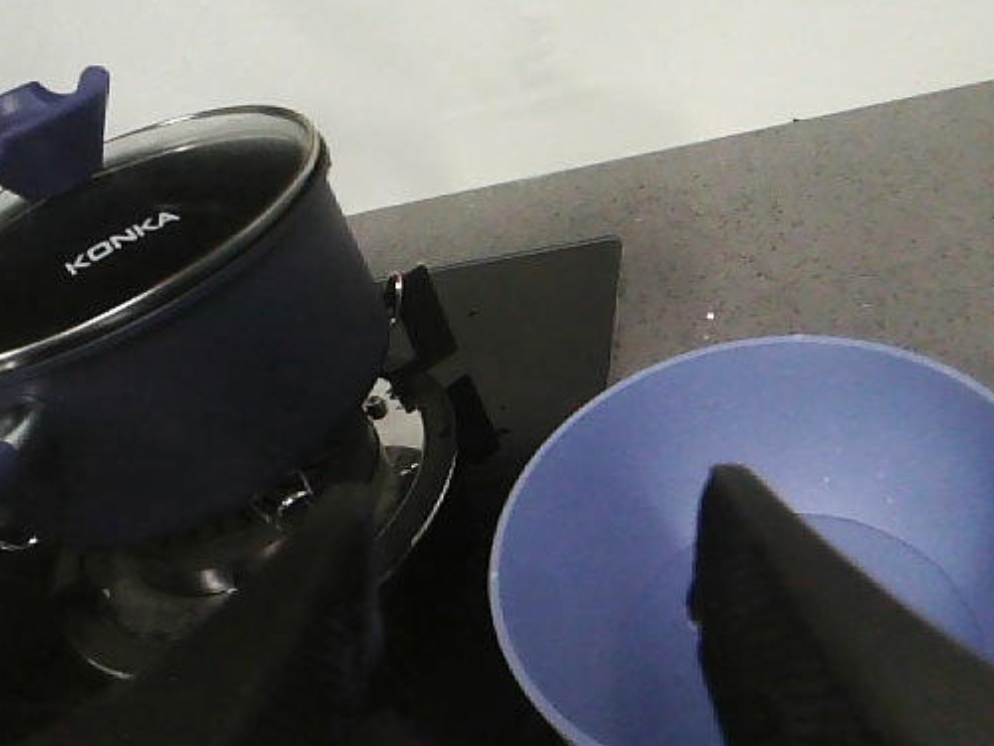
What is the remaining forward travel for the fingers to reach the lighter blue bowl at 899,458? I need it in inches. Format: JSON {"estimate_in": 6.5}
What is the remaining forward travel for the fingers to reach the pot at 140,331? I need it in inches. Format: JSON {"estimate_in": 6.7}
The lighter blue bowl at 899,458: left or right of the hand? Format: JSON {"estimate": "right"}
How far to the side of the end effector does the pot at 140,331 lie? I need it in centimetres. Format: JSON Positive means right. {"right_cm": -11.7}
